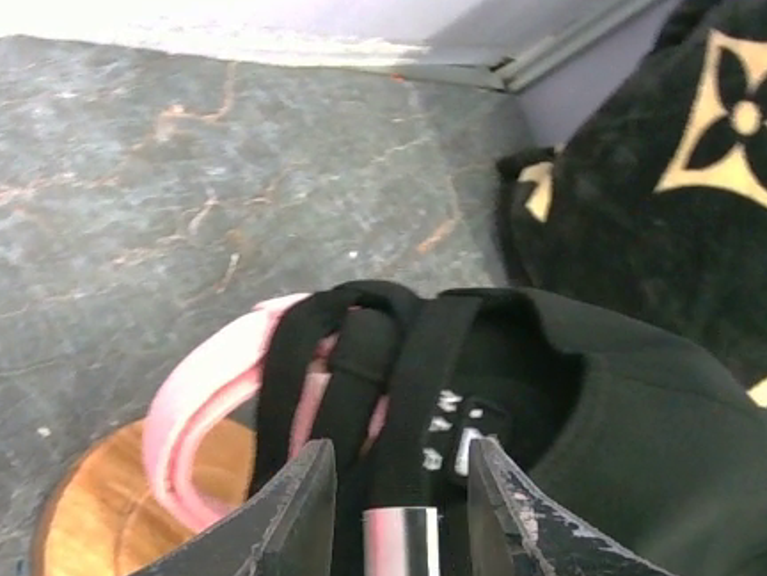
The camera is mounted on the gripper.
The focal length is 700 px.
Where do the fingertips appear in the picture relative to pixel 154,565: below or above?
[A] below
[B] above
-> B
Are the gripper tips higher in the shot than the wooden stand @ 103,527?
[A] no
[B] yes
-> B
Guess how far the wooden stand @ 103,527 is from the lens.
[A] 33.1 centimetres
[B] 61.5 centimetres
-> A
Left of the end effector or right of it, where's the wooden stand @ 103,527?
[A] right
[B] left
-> B
